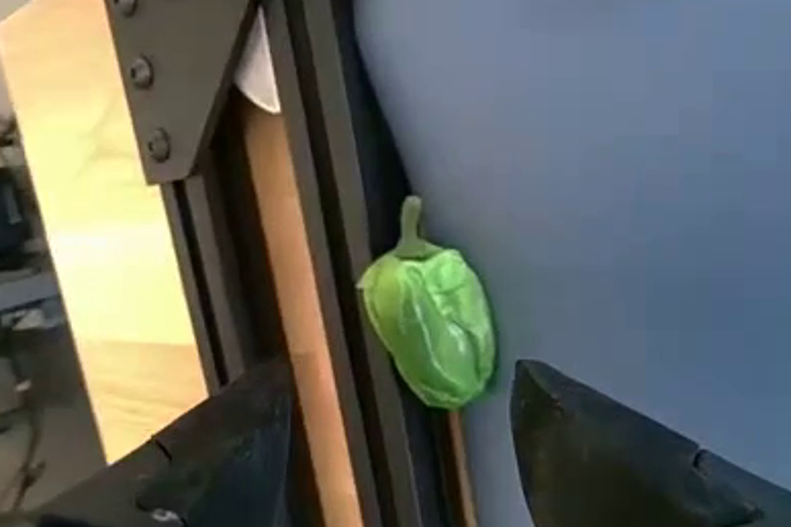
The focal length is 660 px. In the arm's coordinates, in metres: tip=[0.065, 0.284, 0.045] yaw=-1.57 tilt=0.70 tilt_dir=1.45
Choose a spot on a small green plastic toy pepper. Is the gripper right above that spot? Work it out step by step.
Small green plastic toy pepper: at (428, 323)
Spot straight below the gripper: (491, 335)
Offset right in the picture ≈ -0.010 m
Offset up in the picture ≈ 0.003 m
Picture right, in the arm's axes = (cos(yaw), sin(yaw)) = (cos(-1.57), sin(-1.57)) = (0.001, -1.000)
Picture up, in the arm's axes = (-sin(yaw), cos(yaw)) = (1.000, 0.001)
Move = offset right · picture right + offset up · picture up = -0.010 · (0.001, -1.000) + 0.003 · (1.000, 0.001) = (0.003, 0.010) m
New position = tip + move = (0.065, 0.284) + (0.003, 0.010) = (0.068, 0.294) m
Distance to move = √(0.003² + 0.010²) = 0.010 m
Lined up (within 0.02 m)? 0.010 < 0.02, so yes
